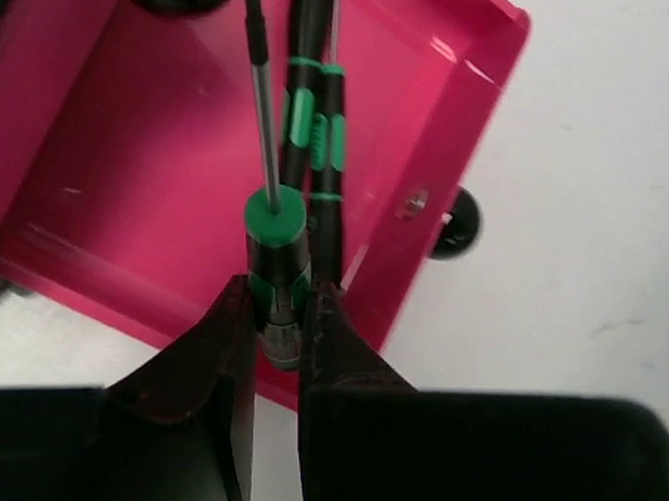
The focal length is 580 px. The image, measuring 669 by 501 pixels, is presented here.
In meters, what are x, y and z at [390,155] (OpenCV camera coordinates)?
(0.022, -0.038, 0.235)

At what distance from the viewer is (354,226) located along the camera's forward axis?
0.230 metres

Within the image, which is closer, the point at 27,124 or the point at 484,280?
the point at 27,124

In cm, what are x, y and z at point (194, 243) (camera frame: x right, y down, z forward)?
(-5.1, -0.3, 20.8)

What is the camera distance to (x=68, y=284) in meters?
0.168

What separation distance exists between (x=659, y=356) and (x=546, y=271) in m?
0.086

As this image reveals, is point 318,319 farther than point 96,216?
No

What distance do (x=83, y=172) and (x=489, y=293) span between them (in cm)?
21.0

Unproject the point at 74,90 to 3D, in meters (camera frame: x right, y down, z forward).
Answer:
(-0.086, -0.053, 0.186)

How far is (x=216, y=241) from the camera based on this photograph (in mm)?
211

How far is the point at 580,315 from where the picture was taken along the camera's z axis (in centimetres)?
32.4

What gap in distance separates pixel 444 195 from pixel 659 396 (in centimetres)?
21.6

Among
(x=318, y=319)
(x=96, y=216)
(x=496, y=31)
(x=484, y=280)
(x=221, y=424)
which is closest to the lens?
(x=221, y=424)

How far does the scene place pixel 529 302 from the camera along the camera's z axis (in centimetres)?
31.6

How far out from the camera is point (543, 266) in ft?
1.044

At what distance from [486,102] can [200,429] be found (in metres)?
0.190

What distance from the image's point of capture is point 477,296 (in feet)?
1.010

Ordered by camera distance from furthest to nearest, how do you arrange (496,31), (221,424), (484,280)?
1. (484,280)
2. (496,31)
3. (221,424)

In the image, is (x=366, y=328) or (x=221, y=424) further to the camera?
(x=366, y=328)

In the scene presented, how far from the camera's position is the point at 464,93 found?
230 millimetres

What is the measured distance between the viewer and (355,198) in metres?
0.230

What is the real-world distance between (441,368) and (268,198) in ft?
0.697

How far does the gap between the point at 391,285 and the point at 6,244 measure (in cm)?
12.6
